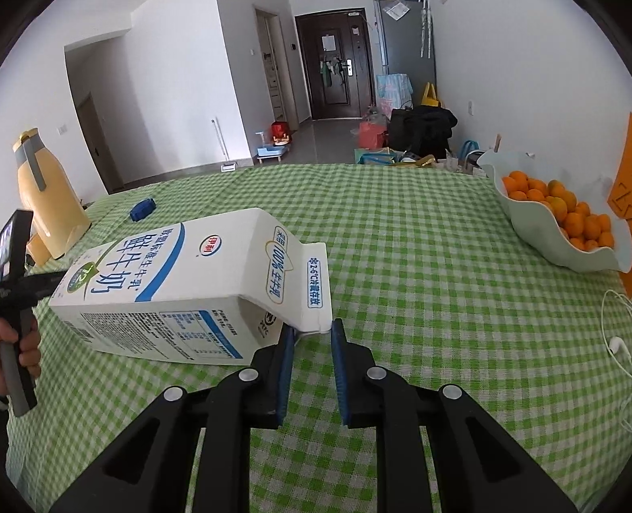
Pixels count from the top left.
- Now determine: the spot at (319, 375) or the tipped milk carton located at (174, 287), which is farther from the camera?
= spot at (319, 375)
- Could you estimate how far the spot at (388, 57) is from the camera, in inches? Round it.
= 72
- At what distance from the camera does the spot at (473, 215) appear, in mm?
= 238
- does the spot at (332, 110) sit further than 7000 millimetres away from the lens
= Nope
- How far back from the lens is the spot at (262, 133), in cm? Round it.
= 260
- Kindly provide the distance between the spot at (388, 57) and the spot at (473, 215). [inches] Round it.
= 103
